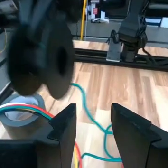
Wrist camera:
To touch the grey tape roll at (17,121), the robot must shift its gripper 13.5 centimetres left, 13.2 centimetres down and 18.3 centimetres forward.
